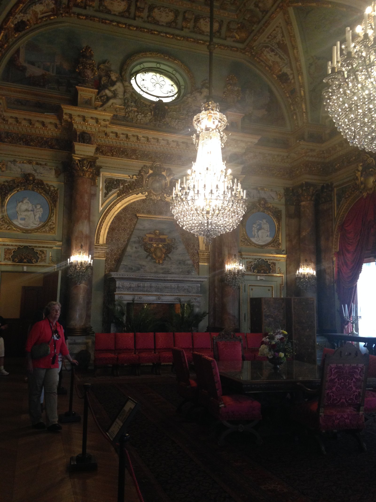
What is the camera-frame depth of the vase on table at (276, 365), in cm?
536.7
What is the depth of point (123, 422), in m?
2.520
